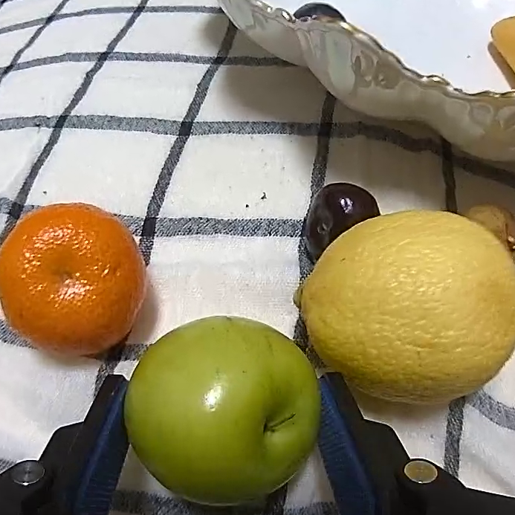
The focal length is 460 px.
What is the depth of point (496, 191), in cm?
17.1
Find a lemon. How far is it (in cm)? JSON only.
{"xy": [412, 307], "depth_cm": 9.9}
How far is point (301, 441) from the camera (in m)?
0.100
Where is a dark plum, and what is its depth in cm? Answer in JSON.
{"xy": [337, 216], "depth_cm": 14.3}
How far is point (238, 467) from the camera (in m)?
0.092
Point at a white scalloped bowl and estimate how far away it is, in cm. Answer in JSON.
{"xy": [363, 57], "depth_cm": 12.5}
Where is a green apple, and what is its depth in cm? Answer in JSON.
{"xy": [222, 409], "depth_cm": 9.4}
